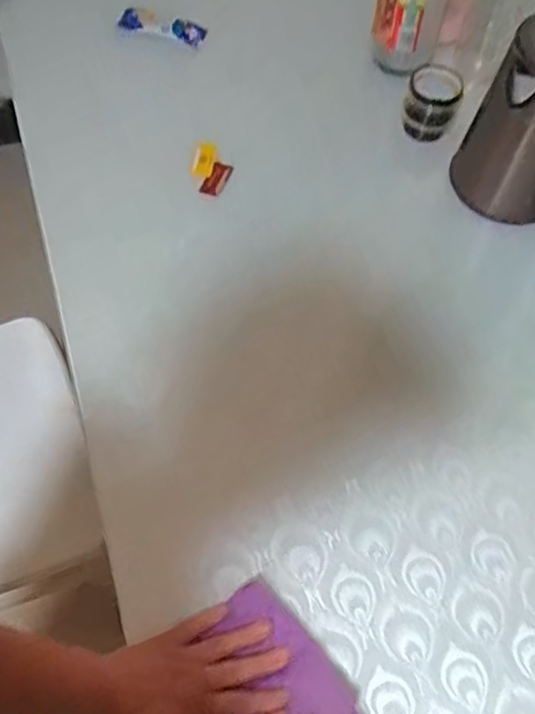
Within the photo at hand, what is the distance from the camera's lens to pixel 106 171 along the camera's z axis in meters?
1.166

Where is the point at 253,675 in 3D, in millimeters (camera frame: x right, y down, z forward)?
(-11, 262, 493)

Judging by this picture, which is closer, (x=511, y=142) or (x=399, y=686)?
(x=399, y=686)

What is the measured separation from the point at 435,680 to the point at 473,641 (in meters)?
0.051

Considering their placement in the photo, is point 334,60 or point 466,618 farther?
point 334,60

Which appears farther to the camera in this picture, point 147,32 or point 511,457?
point 147,32

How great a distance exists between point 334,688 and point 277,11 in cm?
117.2

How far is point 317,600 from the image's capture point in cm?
54.9

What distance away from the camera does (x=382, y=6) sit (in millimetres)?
866

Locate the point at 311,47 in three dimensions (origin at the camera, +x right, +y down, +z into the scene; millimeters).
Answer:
(60, -408, 938)

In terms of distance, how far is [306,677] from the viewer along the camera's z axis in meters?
0.494

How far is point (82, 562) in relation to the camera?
1006 mm

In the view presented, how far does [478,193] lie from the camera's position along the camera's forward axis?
2.669 feet

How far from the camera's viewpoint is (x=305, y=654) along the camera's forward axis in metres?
0.506

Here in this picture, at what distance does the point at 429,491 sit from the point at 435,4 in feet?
2.037

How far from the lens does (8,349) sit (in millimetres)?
1047

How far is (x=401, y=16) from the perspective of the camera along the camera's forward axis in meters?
0.857

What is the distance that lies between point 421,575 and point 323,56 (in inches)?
27.65

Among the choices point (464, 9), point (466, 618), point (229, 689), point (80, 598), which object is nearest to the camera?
point (229, 689)

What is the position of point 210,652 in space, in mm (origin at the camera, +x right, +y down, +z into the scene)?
(-47, 245, 499)

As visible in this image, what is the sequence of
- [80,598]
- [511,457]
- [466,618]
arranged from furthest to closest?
[80,598]
[511,457]
[466,618]

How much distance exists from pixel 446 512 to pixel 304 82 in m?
0.631

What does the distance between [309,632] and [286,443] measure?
7.50 inches
